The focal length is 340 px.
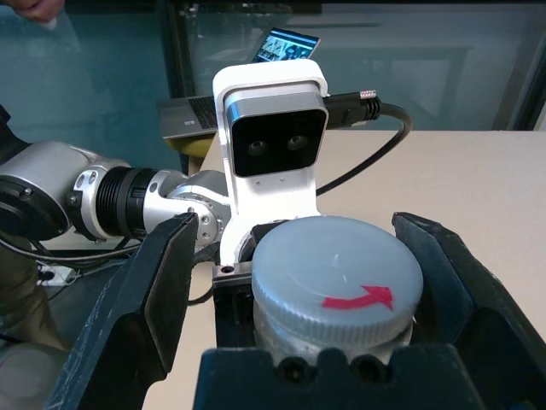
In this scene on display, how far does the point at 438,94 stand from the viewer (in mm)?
1342

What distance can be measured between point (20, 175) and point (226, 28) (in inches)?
42.07

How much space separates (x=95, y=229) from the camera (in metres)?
0.28

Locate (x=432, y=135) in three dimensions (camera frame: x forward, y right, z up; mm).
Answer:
(713, 351, 147)

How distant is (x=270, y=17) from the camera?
1.15 meters

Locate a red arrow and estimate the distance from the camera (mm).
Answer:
(358,299), 95 mm

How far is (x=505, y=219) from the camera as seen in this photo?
1.446 feet

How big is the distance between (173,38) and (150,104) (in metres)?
0.27

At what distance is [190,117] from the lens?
803 millimetres

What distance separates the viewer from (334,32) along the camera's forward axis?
47.70 inches

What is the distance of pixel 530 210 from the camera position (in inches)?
18.11

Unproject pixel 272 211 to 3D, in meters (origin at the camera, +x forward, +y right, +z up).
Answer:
(0.197, 0.003, -0.004)

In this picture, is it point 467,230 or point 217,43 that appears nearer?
point 467,230

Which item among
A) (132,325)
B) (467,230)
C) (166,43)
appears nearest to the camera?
(132,325)

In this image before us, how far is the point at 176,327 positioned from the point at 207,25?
125.2cm

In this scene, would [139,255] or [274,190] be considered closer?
[139,255]

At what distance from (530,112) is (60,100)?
1836 millimetres

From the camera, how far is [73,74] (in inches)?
47.57
